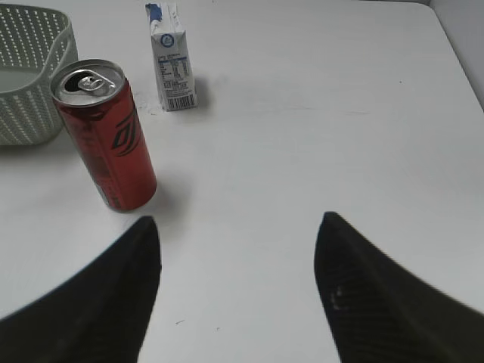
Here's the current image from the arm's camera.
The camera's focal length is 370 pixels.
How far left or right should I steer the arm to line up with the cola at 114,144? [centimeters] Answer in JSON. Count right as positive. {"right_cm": -9.5}
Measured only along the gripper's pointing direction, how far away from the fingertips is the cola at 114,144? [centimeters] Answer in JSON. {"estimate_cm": 17.6}
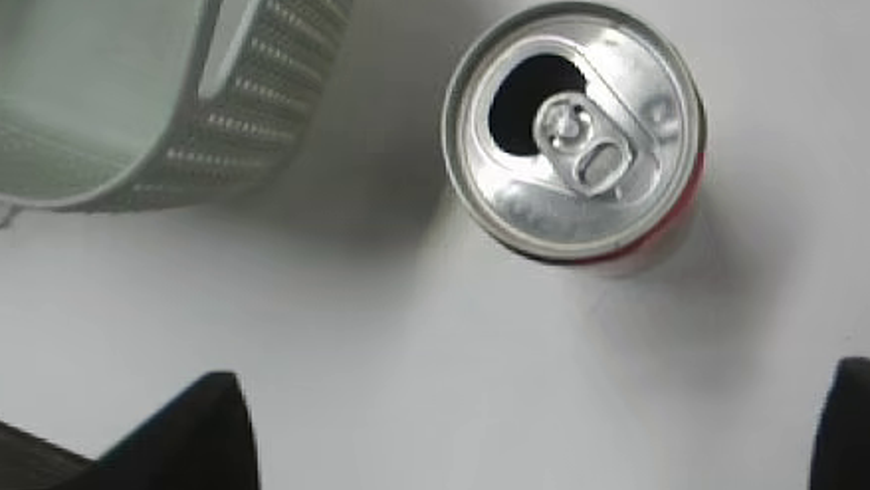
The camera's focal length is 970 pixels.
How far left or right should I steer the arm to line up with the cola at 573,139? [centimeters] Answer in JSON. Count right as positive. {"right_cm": 0.8}
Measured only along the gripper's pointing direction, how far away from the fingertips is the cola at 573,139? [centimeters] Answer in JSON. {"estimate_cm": 7.9}
